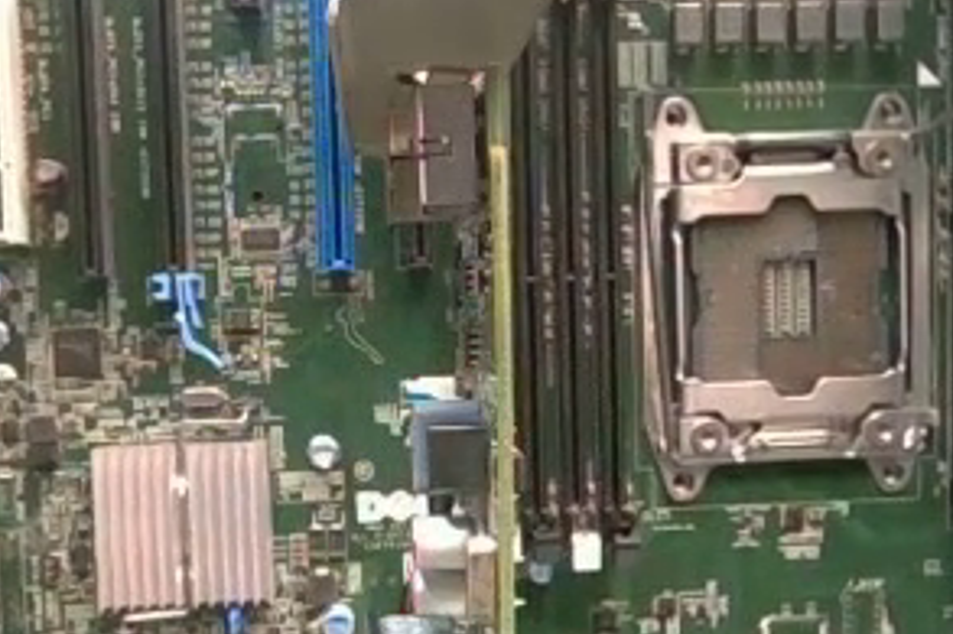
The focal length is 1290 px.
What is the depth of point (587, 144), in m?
0.323
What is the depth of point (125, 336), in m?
0.325
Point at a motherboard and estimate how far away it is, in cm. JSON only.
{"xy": [811, 313], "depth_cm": 33.0}
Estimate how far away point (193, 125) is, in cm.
32.2
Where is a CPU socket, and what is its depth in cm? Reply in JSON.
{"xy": [788, 238], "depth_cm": 32.7}
